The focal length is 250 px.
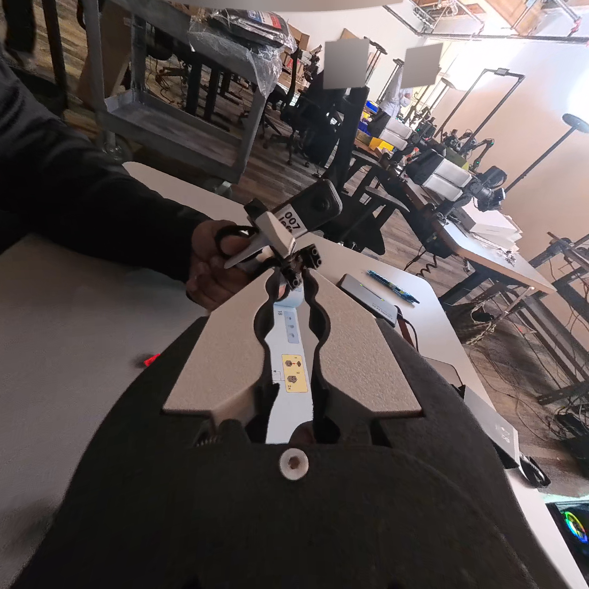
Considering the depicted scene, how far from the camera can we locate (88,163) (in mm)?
289

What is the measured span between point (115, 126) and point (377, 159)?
1773mm

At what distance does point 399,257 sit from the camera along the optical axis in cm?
274.0

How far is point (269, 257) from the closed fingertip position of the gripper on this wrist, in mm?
106

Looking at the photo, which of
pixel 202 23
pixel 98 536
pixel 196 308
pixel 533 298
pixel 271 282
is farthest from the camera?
pixel 533 298

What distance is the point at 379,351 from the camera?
0.083 m

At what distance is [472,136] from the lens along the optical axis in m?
3.505

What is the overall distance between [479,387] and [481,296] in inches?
108.05

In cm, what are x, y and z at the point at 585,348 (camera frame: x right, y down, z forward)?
(287.9, 53.9, 244.5)

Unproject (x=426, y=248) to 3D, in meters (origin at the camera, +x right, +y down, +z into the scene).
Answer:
(0.640, -0.224, 1.197)

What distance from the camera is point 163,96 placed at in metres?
2.681

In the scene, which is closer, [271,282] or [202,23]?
[271,282]

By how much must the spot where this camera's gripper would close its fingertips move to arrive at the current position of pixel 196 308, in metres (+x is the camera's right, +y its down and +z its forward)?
(-0.128, 0.033, 0.173)

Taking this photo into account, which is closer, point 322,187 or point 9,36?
point 322,187

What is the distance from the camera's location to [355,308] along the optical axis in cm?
10.2

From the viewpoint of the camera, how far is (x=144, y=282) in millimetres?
318

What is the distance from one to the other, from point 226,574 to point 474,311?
190.0 cm

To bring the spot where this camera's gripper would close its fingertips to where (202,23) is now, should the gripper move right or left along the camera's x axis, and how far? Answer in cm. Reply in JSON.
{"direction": "left", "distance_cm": 44.1}

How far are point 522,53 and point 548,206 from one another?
2832 millimetres

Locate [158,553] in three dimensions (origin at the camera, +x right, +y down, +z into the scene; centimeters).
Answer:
(-2.2, 4.1, 3.9)

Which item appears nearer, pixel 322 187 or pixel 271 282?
pixel 271 282

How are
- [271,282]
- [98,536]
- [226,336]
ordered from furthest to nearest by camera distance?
[271,282] > [226,336] > [98,536]

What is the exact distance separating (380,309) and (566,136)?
14.928 ft

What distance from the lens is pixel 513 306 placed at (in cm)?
141.5

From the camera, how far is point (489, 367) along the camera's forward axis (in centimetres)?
217.5

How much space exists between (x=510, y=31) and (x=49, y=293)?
23.373ft

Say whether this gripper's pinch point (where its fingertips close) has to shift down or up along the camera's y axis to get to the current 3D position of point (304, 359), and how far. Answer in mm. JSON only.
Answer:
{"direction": "down", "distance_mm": 105}
